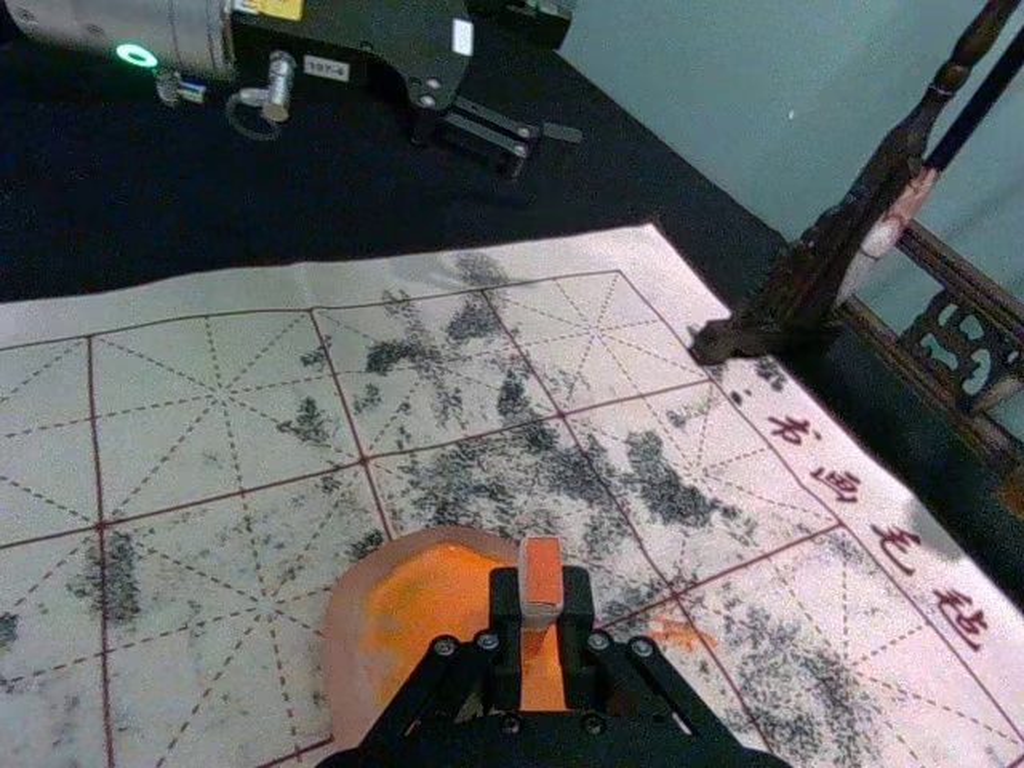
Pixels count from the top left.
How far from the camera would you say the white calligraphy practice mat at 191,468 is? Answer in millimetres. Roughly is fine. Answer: ~252 mm
